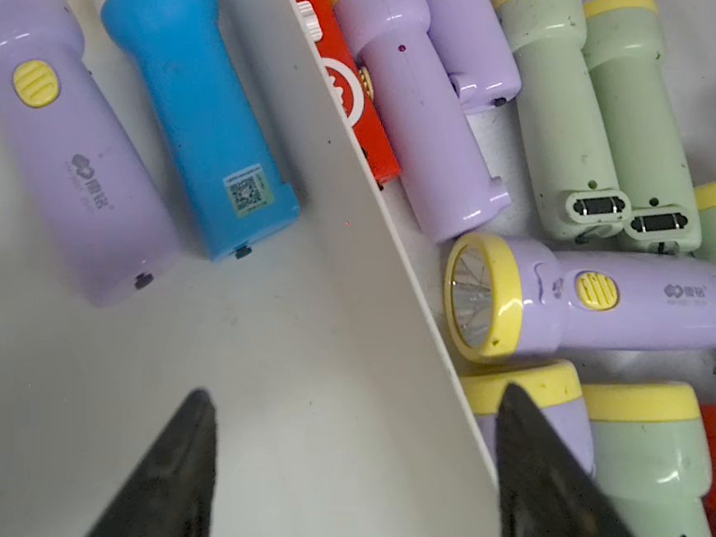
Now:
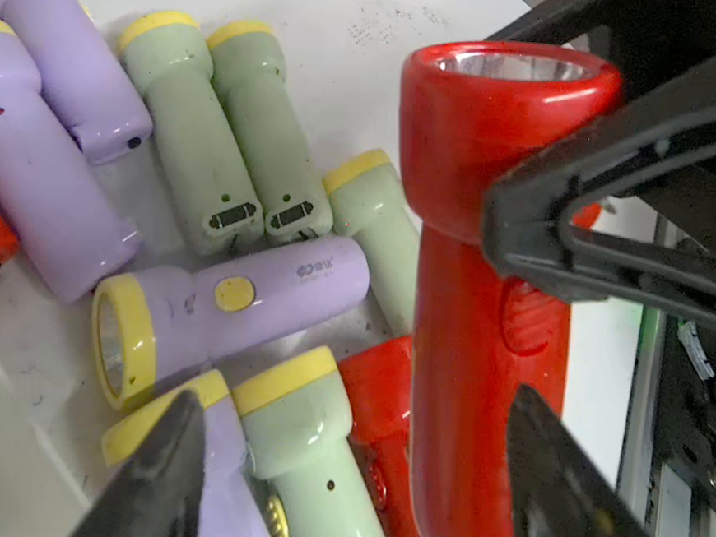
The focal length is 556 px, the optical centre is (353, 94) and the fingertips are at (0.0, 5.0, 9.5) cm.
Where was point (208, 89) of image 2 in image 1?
[581, 60]
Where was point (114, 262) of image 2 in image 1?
[482, 217]
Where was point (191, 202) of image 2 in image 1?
[553, 177]
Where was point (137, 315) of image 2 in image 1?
[509, 281]
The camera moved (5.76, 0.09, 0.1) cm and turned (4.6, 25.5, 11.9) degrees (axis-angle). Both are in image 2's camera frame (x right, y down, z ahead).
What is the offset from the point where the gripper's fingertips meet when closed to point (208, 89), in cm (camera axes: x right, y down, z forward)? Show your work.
Same point in image 1: (581, 60)
Lens distortion: small
Corrected for the turn = (581, 60) rotated by (-4.6, -25.5, -11.9) degrees = (317, 88)
Parallax in x = 317 - 208 = 109 px
Pixels from centre = 317 - 353 = -36 px
Depth = (focal length * move right - pixels from centre * move ahead) / parallax = (556 * 5.76 - (-36) * 0.1) / 109 = (3202.56 - (-3.6)) / 109 = 3206.16 / 109 = 29.4 cm
Right of the camera = (x - centre x) * depth / focal length = (208 - 353) * 29.4 / 556 = -7.7 cm
Down from the camera = (y - centre y) * depth / focal length = (89 - 94) * 29.4 / 556 = -0.3 cm
Offset = (right, down, depth) - fingertips = (-7.7, -0.3, 29.4) - (0.0, 5.0, 9.5) = (-7.7, -5.3, 19.9) cm
Is that point where the fingertips would close? no
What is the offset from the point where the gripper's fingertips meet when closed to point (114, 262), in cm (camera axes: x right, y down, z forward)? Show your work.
Same point in image 1: (482, 217)
Lens distortion: small
Corrected for the turn = (482, 217) rotated by (-4.6, -25.5, -11.9) degrees = (260, 260)
Parallax in x = 260 - 114 = 146 px
Pixels from centre = 260 - 353 = -93 px
Depth = (focal length * move right - pixels from centre * move ahead) / parallax = (556 * 5.76 - (-93) * 0.1) / 146 = (3202.56 - (-9.3)) / 146 = 3211.86 / 146 = 22.0 cm
Right of the camera ≈ -9.4 cm
Down from the camera ≈ 6.3 cm
Offset = (right, down, depth) - fingertips = (-9.4, 6.3, 22.0) - (0.0, 5.0, 9.5) = (-9.4, 1.3, 12.5) cm
Is that point where the fingertips would close? no
